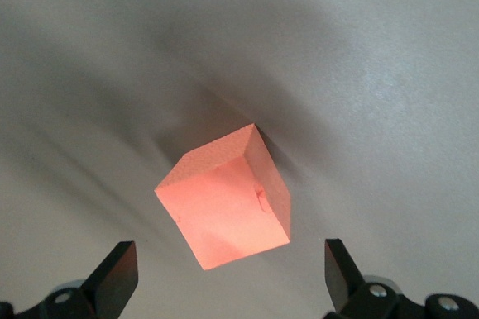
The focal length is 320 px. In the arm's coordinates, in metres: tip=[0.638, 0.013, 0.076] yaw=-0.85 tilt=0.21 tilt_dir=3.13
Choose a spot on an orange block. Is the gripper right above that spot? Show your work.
Orange block: at (226, 196)
Where the gripper would land: (236, 232)
Gap right in the picture ~ -0.005 m
Gap up in the picture ~ 0.022 m
Picture right, in the arm's axes = (cos(yaw), sin(yaw)) = (cos(-0.85), sin(-0.85)) = (0.660, -0.751)
Picture up, in the arm's axes = (-sin(yaw), cos(yaw)) = (0.751, 0.660)
Move = gap right * picture right + gap up * picture up = -0.005 * (0.660, -0.751) + 0.022 * (0.751, 0.660) = (0.013, 0.018) m
Target = tip + move = (0.638, 0.013) + (0.013, 0.018) = (0.651, 0.031) m
Length of the move = sqrt(0.013**2 + 0.018**2) = 0.022 m
Lined up (within 0.02 m)? 0.022 >= 0.02, so no
